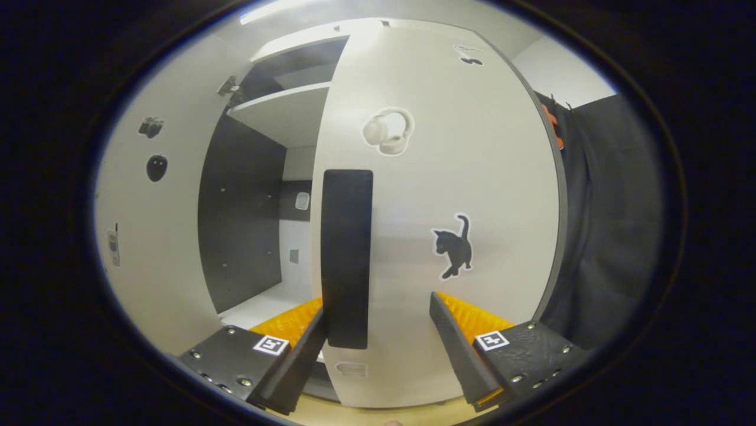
will need to grip the black handle, how wide is it
Report lengths in inches. Round it.

1

